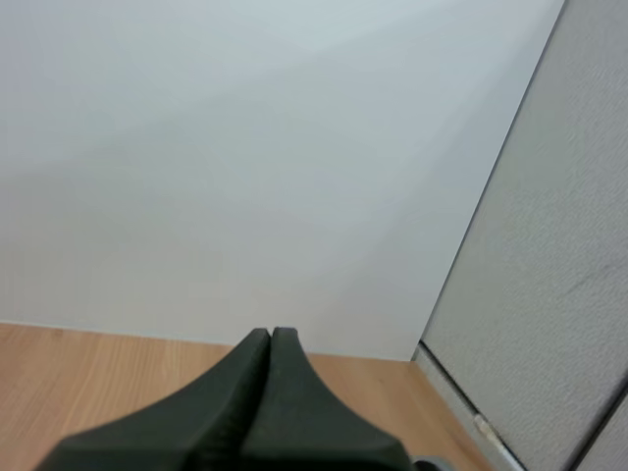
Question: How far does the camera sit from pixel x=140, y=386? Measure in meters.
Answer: 0.441

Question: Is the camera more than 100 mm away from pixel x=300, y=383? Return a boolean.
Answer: false

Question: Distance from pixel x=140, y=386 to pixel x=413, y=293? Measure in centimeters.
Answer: 40.8

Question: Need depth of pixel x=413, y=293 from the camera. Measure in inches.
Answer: 24.1

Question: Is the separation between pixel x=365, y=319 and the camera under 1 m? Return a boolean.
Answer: true

